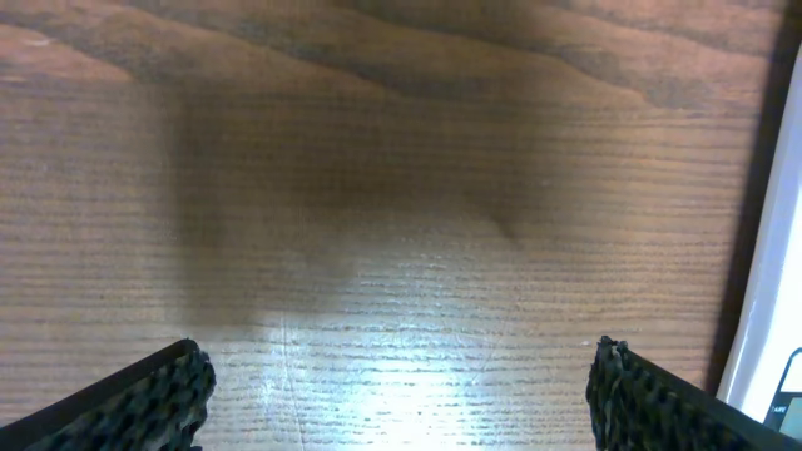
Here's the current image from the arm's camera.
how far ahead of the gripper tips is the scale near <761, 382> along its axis 2.6 cm
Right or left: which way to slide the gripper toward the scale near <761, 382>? right
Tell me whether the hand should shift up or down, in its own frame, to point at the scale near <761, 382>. down
